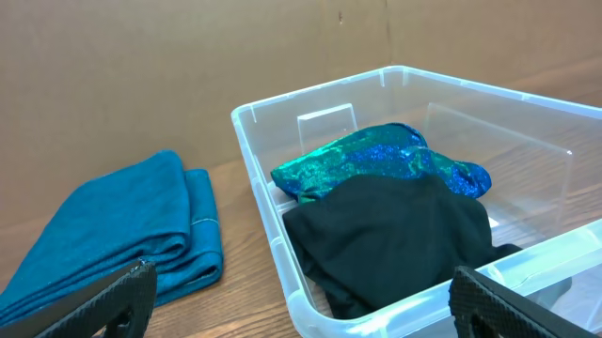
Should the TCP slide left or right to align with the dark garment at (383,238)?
right
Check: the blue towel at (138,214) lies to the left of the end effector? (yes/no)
yes
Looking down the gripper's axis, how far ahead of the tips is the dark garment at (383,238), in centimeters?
approximately 13.1 cm
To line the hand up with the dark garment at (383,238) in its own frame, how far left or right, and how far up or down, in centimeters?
right 6.7 cm, then down 9.0 cm
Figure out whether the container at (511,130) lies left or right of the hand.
right
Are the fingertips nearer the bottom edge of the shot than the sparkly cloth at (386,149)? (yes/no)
yes
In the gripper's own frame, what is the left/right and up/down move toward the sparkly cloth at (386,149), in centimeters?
right 11.1 cm, then down 8.3 cm
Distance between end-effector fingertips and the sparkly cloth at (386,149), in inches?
approximately 13.2 in
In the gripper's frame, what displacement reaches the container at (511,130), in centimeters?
right 22.4 cm, then down 3.3 cm, then forward 24.1 cm
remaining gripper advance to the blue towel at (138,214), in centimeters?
approximately 25.1 cm
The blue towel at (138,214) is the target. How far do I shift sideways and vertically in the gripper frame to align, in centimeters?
left 20.9 cm, then down 14.9 cm
